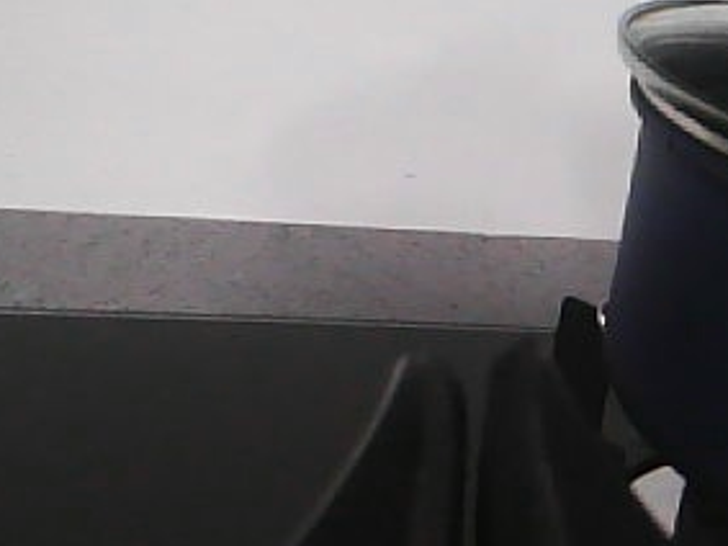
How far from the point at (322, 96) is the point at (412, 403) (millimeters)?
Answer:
distance from the point at (412, 403) to the point at (322, 96) is roughly 451 mm
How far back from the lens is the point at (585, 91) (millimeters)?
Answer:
The distance between the lens and the point at (585, 91) is 556 mm.
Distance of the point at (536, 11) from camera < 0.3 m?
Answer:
No.
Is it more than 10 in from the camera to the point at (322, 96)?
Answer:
Yes.
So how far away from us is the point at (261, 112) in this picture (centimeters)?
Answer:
From the lens, the point at (261, 112) is about 54.7 cm away.
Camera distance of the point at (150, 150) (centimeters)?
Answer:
Looking through the camera, the point at (150, 150) is about 55.0 cm away.
